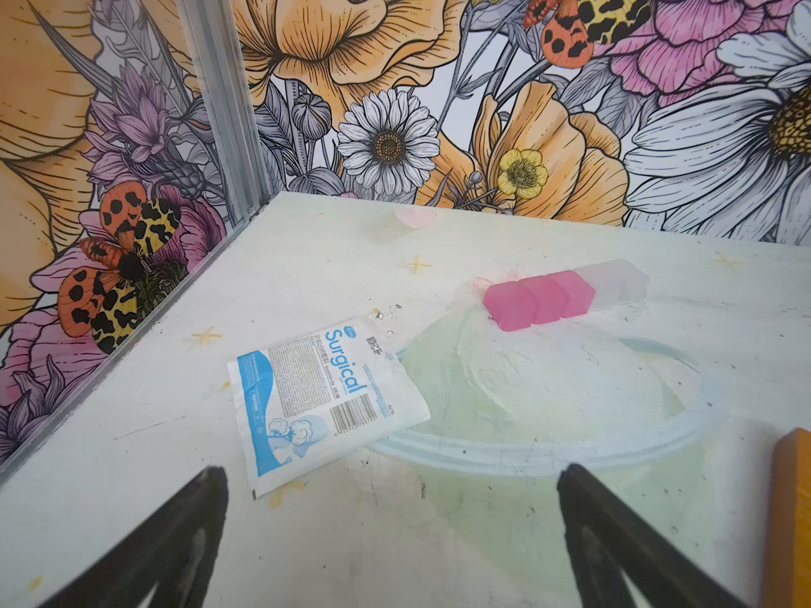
The packet at (320, 400) closer than 8 cm to the fingertips? True or false?

False.

